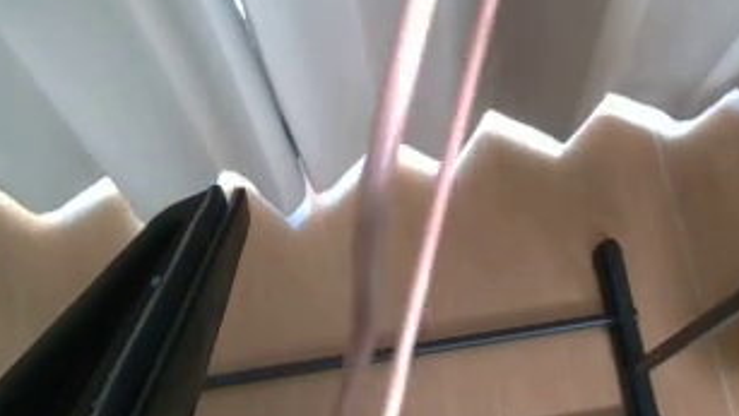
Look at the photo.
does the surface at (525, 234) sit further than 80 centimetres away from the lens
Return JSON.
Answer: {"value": true}
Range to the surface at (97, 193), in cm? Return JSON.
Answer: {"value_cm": 129.5}
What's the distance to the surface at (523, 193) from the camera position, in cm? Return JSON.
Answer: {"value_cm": 125.7}
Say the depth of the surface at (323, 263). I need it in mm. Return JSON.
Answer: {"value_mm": 1235}
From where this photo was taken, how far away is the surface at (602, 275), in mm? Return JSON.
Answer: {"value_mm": 1178}
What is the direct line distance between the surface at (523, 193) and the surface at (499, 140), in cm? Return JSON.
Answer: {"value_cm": 10.0}
